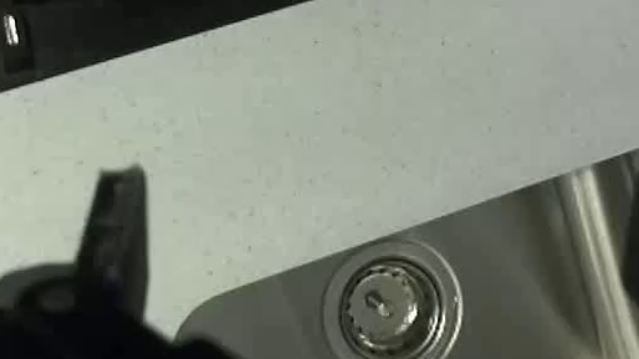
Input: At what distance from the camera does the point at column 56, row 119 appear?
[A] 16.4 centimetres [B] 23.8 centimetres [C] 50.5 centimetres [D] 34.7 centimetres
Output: [C] 50.5 centimetres
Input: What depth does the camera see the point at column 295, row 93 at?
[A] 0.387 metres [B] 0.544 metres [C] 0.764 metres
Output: [B] 0.544 metres
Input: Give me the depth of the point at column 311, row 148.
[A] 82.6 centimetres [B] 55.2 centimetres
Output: [B] 55.2 centimetres
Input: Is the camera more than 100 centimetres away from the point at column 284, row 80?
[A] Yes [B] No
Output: [B] No
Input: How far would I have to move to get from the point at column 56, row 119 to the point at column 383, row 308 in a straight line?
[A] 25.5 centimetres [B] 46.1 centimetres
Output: [A] 25.5 centimetres
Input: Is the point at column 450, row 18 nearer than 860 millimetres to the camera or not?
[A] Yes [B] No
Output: [A] Yes
